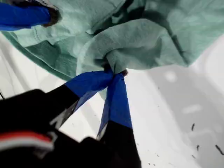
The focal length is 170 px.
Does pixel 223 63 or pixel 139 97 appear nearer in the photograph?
pixel 223 63

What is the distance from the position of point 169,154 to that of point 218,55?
159 mm

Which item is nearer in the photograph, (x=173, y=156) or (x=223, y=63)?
(x=223, y=63)

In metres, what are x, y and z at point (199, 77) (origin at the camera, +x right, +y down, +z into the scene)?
(0.102, -0.008, 0.200)

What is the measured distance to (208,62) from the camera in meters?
0.190

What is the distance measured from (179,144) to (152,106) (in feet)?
0.216

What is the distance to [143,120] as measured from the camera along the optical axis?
26.1 cm

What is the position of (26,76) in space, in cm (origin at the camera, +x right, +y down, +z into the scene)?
(-21.6, -2.1, 44.2)

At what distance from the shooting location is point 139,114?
10.28 inches

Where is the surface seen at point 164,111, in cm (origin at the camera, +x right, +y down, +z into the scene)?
(7.4, 3.8, 23.8)

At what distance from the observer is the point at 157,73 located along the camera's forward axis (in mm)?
225

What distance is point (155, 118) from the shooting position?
0.819 feet

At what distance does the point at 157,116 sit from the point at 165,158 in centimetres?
7.5

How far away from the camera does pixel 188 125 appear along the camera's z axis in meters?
0.229

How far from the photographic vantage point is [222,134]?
211 millimetres

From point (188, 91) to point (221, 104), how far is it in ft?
0.121

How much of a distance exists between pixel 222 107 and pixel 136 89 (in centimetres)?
10.7

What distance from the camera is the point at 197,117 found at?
219mm

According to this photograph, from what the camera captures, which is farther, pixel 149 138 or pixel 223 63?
pixel 149 138

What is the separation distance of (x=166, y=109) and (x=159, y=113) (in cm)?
1.3

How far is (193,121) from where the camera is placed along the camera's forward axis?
0.223 m
